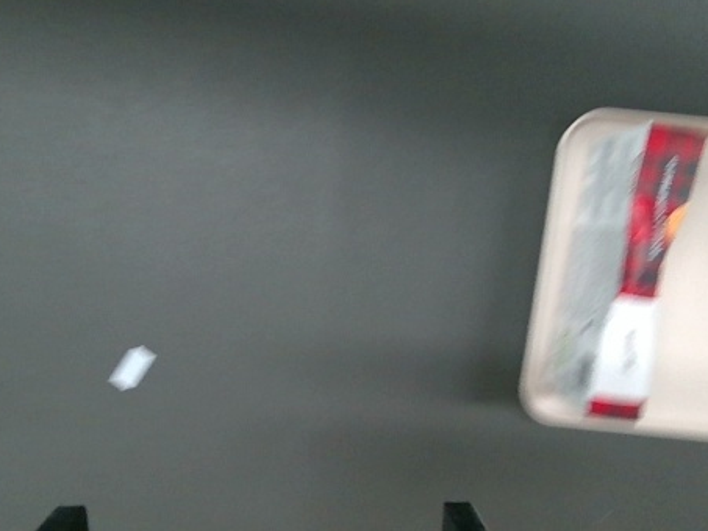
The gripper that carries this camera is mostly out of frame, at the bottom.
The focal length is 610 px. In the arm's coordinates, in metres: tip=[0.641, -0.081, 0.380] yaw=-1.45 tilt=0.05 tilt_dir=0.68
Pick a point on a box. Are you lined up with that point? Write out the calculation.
Box: pixel (630, 266)
Where the gripper would land: (301, 321)
Gap right in the picture ≈ 0.235 m
Gap up in the picture ≈ 0.051 m
Picture right, in the arm's axes = (cos(yaw), sin(yaw)) = (cos(-1.45), sin(-1.45)) = (0.121, -0.993)
Picture up, in the arm's axes = (-sin(yaw), cos(yaw)) = (0.993, 0.121)
Move = gap right × picture right + gap up × picture up = 0.235 × (0.121, -0.993) + 0.051 × (0.993, 0.121) = (0.079, -0.227) m
Target = tip + move = (0.641, -0.081) + (0.079, -0.227) = (0.720, -0.308) m
Length of the move = √(0.079² + (-0.227)²) = 0.240 m
Lined up (within 0.02 m)? 0.240 ≥ 0.02, so no
